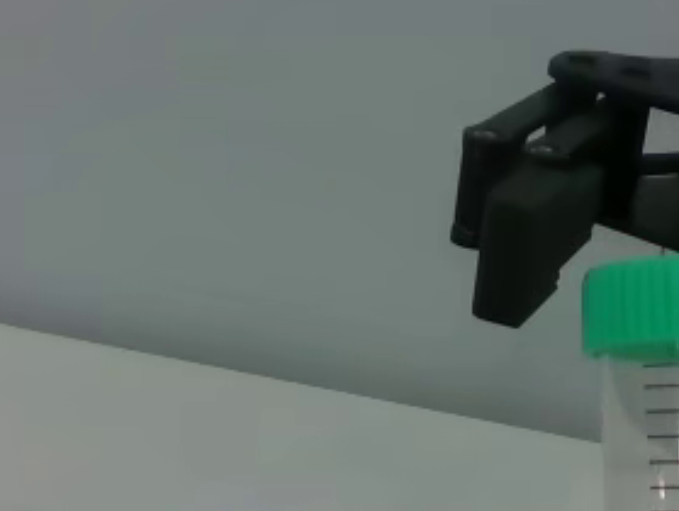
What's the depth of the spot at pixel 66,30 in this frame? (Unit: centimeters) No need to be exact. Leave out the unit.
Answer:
77
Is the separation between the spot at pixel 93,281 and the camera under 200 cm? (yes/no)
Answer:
Yes.
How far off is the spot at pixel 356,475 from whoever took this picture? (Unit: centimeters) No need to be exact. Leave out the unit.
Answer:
70
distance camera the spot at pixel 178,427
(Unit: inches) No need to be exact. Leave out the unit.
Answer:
29
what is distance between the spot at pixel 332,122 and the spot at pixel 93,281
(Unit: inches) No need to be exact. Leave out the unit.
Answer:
6
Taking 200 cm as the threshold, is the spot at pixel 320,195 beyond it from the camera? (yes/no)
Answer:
No.
